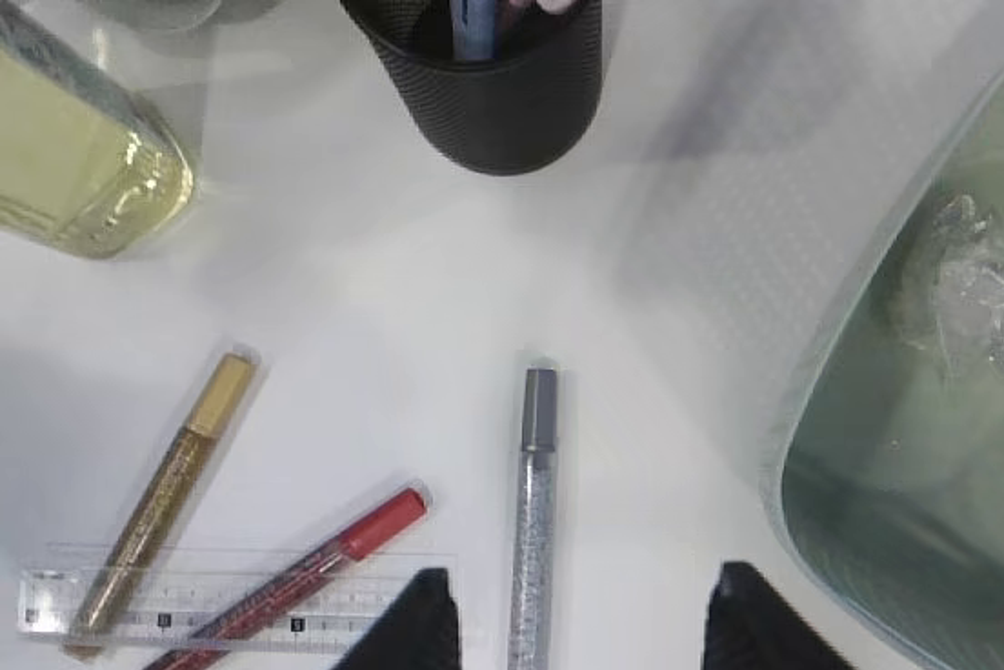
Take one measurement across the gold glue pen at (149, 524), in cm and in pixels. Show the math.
Actual size ≈ 12.1 cm
Edges: (86, 636), (245, 356)
Apparent size = sqrt((245 - 86)^2 + (636 - 356)^2) = 322 px
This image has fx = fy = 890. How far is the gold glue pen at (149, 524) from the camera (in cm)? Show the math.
Distance from the camera = focal length * actual size / apparent size = 890 * 12.1 / 322 = 33.4 cm
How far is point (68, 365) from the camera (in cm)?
35.9
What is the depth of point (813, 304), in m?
0.351
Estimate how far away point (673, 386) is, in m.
0.351
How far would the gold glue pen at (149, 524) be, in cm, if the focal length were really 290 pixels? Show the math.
Distance from the camera = focal length * actual size / apparent size = 290 * 12.1 / 322 = 10.9 cm
